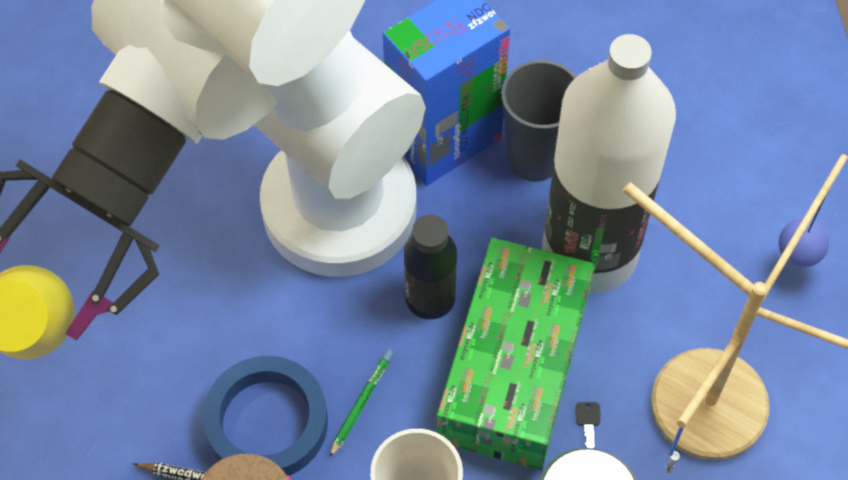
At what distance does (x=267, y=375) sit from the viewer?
1.291 m

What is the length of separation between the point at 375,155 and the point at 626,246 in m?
0.232

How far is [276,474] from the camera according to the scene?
113.6 cm

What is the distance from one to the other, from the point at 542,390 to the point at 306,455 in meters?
0.204

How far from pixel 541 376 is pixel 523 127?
0.222 m

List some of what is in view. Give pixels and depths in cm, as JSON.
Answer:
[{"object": "cup", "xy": [538, 106], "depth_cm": 137.9}]

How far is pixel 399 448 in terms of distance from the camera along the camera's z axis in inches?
47.32

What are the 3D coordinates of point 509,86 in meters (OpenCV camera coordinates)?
(0.076, -0.136, 1.329)

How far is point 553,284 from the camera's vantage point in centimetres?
127.7

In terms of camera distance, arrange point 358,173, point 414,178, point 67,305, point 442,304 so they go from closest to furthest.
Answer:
point 67,305, point 358,173, point 442,304, point 414,178

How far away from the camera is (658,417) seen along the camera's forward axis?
1273 millimetres

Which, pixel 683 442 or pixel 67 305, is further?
pixel 683 442

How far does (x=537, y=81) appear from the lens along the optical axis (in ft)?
4.426

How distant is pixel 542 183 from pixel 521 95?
0.090 meters

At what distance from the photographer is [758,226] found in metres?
1.375

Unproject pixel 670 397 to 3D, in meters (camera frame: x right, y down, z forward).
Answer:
(0.211, 0.135, 1.280)

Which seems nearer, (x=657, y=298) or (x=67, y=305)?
(x=67, y=305)

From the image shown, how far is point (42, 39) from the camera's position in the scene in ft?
4.844
